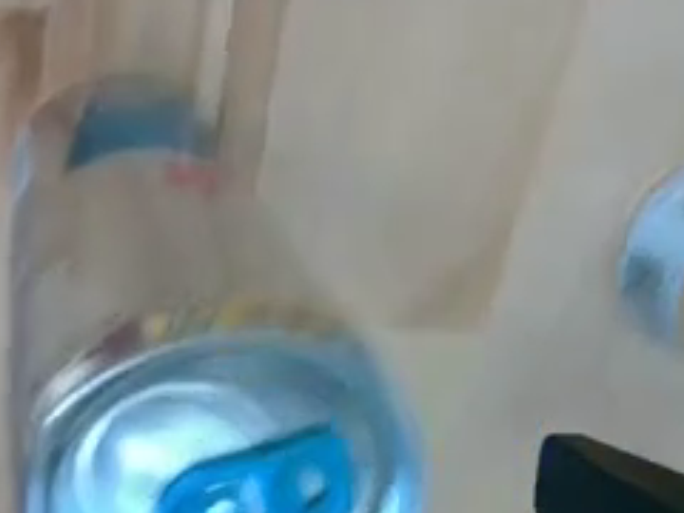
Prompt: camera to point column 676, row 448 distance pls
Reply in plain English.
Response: The distance from the camera to point column 676, row 448 is 320 mm.

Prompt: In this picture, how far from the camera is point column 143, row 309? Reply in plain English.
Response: Point column 143, row 309 sits 112 mm from the camera.

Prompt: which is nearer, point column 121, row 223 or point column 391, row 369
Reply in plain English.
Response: Comparing point column 121, row 223 with point column 391, row 369, the nearer to the camera is point column 121, row 223.

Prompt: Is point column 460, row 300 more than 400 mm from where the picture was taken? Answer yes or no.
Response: No

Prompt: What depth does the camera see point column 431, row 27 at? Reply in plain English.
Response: Judging by eye, point column 431, row 27 is 241 mm from the camera.

